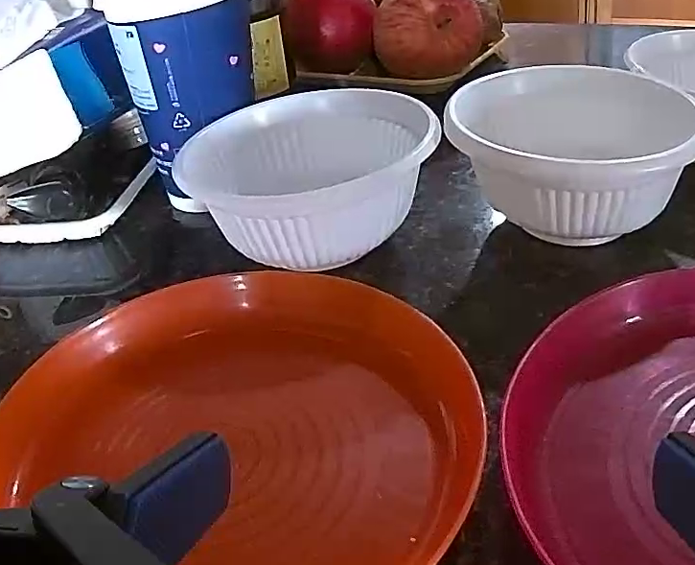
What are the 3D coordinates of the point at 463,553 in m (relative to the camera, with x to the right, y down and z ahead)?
(0.034, 0.084, 0.208)

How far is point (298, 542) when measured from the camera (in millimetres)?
219

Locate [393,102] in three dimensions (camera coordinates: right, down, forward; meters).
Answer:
(0.023, -0.094, 0.367)

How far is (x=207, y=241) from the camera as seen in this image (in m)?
0.383

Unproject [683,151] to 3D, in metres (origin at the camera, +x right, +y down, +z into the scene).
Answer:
(0.143, -0.057, 0.280)

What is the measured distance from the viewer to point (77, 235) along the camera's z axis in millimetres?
396

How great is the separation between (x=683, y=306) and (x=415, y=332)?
0.113 metres

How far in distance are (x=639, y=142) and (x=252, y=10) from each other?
24.3cm

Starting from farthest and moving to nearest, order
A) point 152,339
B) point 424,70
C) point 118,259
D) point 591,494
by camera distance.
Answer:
point 424,70, point 118,259, point 152,339, point 591,494

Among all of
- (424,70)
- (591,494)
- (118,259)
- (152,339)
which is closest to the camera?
(591,494)

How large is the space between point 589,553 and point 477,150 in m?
0.175

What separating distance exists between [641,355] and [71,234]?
1.010 ft

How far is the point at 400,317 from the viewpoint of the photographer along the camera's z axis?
279 millimetres

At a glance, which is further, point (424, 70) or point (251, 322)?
point (424, 70)

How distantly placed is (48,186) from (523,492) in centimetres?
30.6

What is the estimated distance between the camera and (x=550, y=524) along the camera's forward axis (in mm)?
210

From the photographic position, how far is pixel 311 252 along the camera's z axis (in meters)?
0.321

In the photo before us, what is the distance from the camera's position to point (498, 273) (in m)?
0.325

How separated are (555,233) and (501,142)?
7.1 cm

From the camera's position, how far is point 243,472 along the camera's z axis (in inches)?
9.68

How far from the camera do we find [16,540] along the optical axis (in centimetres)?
9.0

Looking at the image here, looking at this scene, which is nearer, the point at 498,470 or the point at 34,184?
the point at 498,470

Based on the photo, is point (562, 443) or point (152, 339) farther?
point (152, 339)
